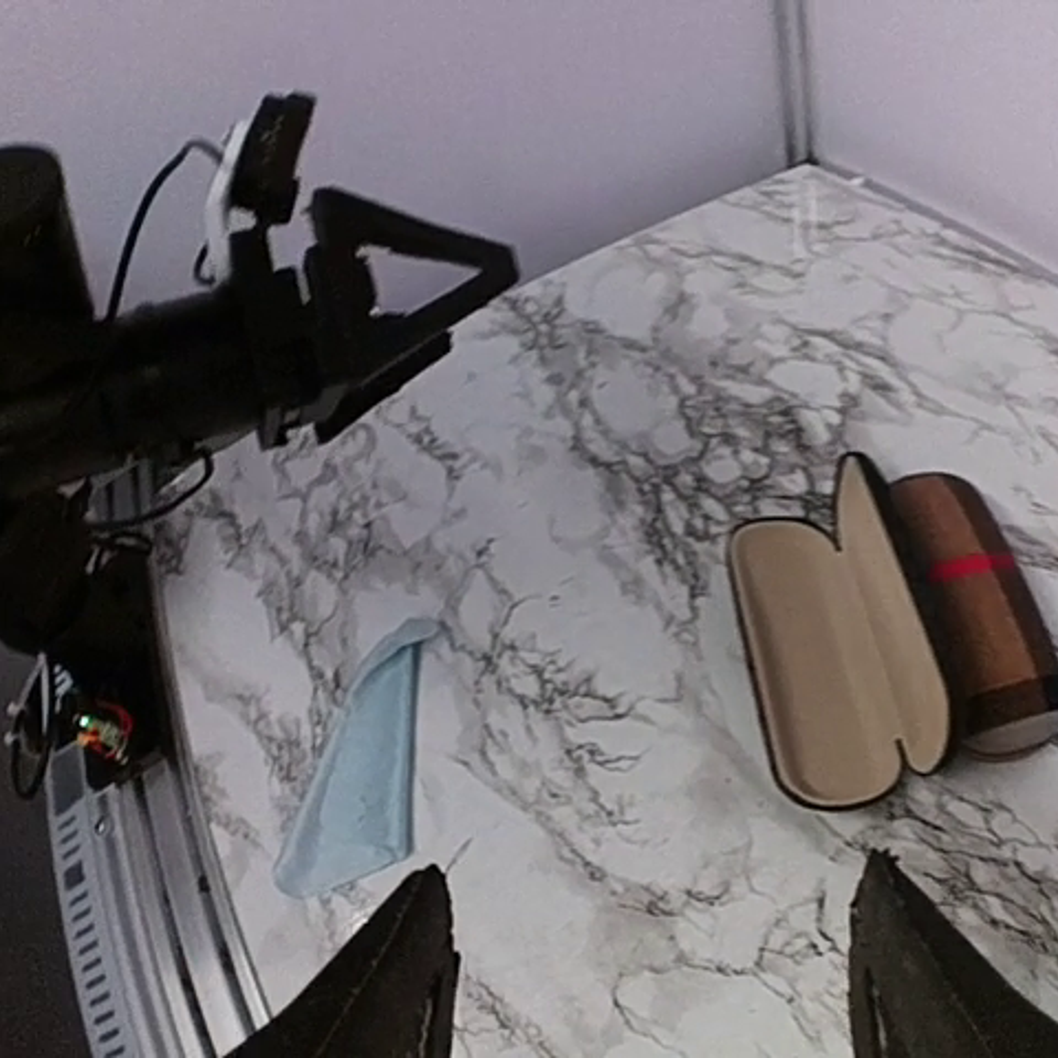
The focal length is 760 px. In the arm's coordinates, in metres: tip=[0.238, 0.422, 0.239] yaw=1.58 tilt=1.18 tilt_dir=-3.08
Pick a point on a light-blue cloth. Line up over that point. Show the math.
Light-blue cloth: at (349, 832)
Spot straight below the gripper: (728, 1020)
Gap right in the picture ≈ -0.181 m
Gap up in the picture ≈ 0.088 m
Picture right, in the arm's axes = (cos(yaw), sin(yaw)) = (cos(1.58), sin(1.58)) = (-0.009, 1.000)
Picture up, in the arm's axes = (-sin(yaw), cos(yaw)) = (-1.000, -0.009)
Move = gap right × picture right + gap up × picture up = -0.181 × (-0.009, 1.000) + 0.088 × (-1.000, -0.009) = (-0.086, -0.182) m
New position = tip + move = (0.238, 0.422) + (-0.086, -0.182) = (0.152, 0.240) m
Distance to move = √((-0.086)² + (-0.182)²) = 0.201 m
Already lined up (within 0.02 m)? 0.201 ≥ 0.02, so no
